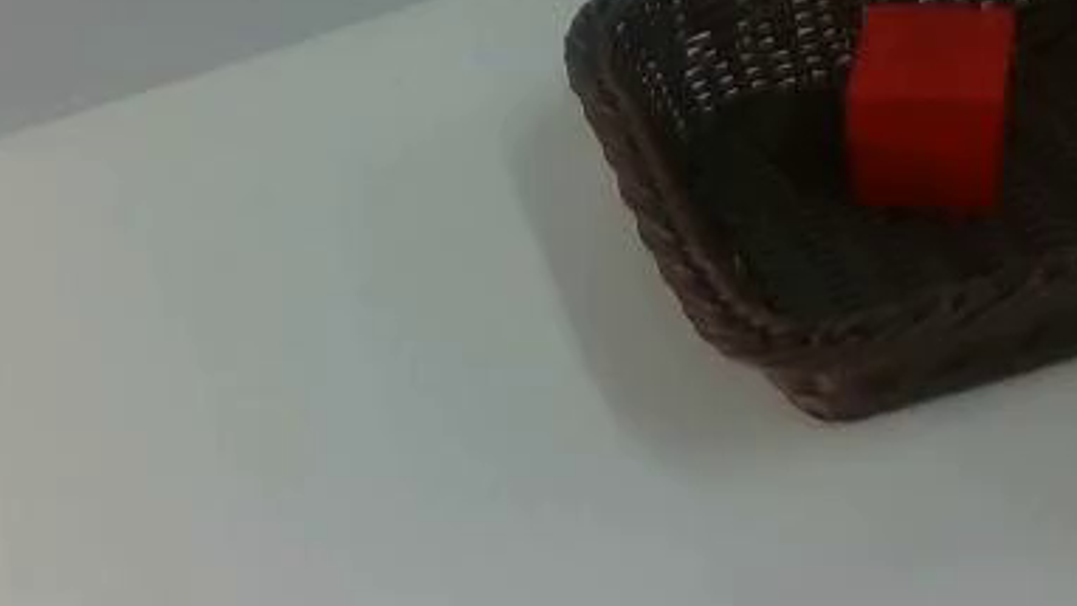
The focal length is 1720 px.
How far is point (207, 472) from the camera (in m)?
0.582
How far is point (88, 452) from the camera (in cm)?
59.5
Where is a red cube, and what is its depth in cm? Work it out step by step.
Pixel: (931, 69)
Edges: (923, 206), (932, 6)
Size in the image = sqrt((932 - 923)^2 + (206 - 6)^2) = 200 px
Real size: about 6.7 cm
Depth = focal length * real size / size in the image = 1720 * 6.7 / 200 = 57.6 cm
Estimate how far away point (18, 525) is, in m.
0.578
